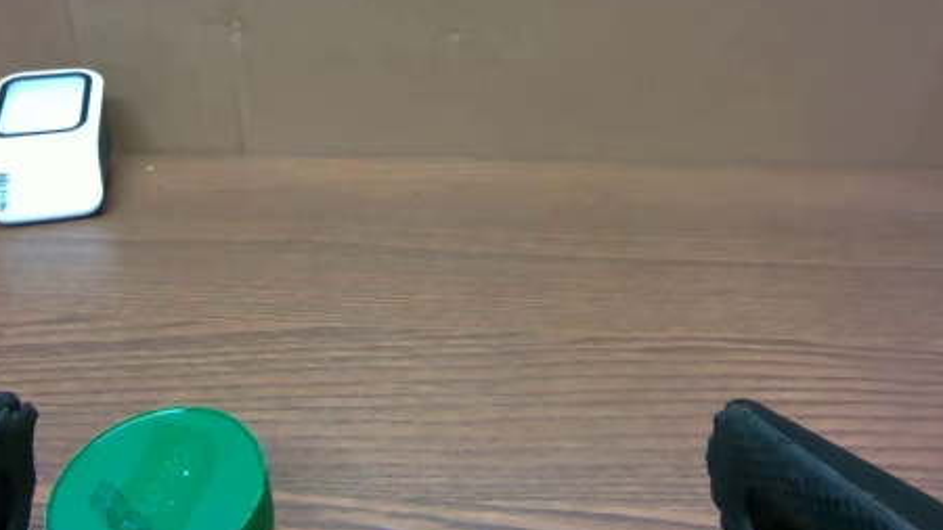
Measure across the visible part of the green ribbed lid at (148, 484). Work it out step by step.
Real size ≈ 6.5 cm
Endpoints: (55, 484), (267, 484)
Size in the image = 267 - 55 = 212 px
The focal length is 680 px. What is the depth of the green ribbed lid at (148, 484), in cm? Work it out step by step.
Distance from the camera = focal length × real size / size in the image = 680 × 6.5 / 212 = 20.8 cm
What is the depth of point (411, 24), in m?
0.58
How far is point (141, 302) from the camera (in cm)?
43.2
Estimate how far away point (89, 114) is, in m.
0.54
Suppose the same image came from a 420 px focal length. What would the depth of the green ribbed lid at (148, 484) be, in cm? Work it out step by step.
Distance from the camera = focal length × real size / size in the image = 420 × 6.5 / 212 = 12.9 cm
